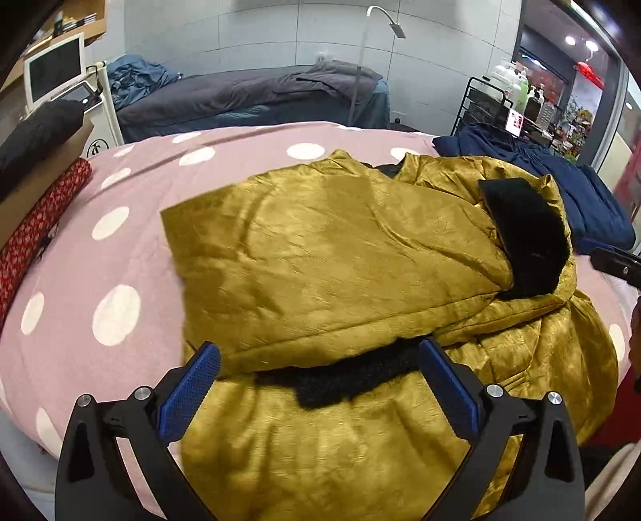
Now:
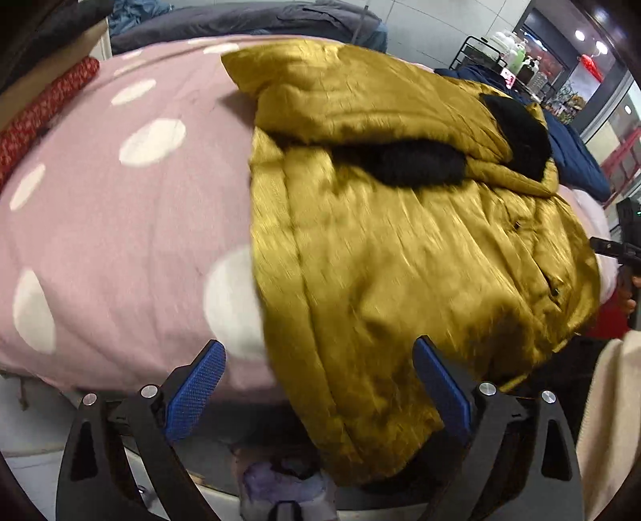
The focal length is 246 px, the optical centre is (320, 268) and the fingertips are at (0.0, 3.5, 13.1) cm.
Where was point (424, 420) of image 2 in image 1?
out of view
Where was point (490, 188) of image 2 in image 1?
[477, 343]
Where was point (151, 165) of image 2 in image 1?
[112, 345]
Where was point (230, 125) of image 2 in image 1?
[175, 303]
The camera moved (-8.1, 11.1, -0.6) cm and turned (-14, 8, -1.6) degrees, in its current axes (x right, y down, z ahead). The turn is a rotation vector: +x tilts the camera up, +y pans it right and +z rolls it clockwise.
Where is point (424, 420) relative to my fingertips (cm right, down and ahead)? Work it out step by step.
In image 1: out of view, so can't triangulate
Depth by eye ≈ 10.9 cm
Right of the camera ≈ 5.8 cm
Down from the camera ≈ 8.6 cm
Offset = (right, down, depth) - fingertips = (5.8, 8.6, 10.9) - (0.0, 3.5, 13.1) = (5.8, 5.1, -2.2) cm
Between the fingers? no
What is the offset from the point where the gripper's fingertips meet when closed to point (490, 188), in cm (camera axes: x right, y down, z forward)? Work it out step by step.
In image 1: (477, 343)
Lens distortion: too large to triangulate
Depth by eye ≈ 21.0 cm
Right of the camera ≈ 18.6 cm
Down from the camera ≈ -8.6 cm
Offset = (right, down, depth) - fingertips = (18.6, -8.6, 21.0) - (0.0, 3.5, 13.1) = (18.6, -12.1, 7.9) cm
Between the fingers? no
